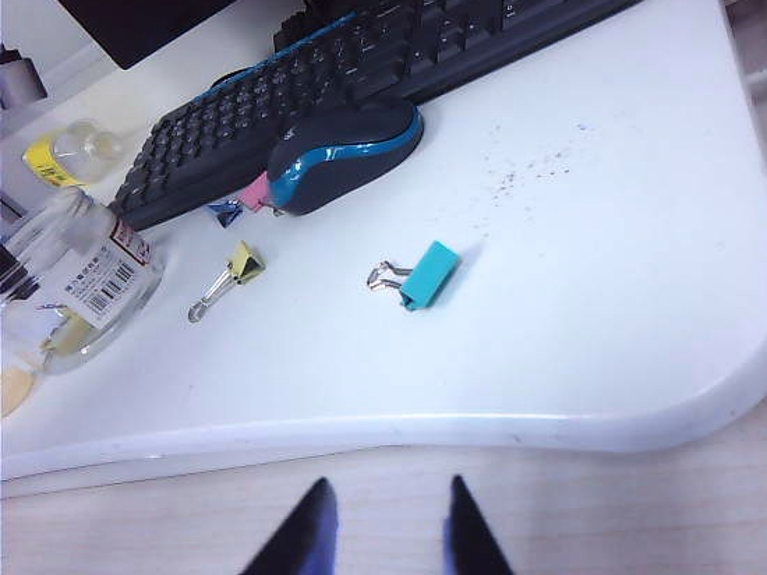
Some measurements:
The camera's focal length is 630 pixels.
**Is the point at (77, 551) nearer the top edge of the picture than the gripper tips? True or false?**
false

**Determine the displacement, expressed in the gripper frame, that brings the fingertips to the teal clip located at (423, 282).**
left by 0.6 centimeters; down by 5.9 centimeters; forward by 13.5 centimeters

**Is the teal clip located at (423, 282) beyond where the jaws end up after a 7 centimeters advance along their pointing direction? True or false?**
true

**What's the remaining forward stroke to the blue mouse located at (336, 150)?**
~25.0 centimeters

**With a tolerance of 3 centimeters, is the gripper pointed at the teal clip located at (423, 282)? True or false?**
false

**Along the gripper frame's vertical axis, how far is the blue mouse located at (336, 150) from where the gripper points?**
down by 5.5 centimeters

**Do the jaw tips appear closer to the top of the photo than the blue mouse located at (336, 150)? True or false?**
false

